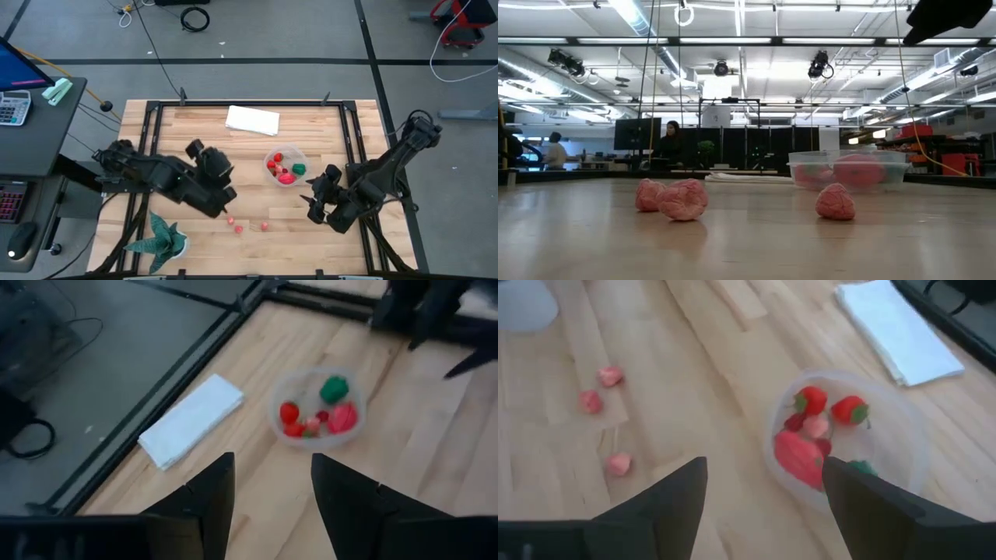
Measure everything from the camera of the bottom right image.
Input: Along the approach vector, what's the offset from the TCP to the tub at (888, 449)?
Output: Estimated 7.5 inches.
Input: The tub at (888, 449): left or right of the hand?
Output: From what I can see, right.
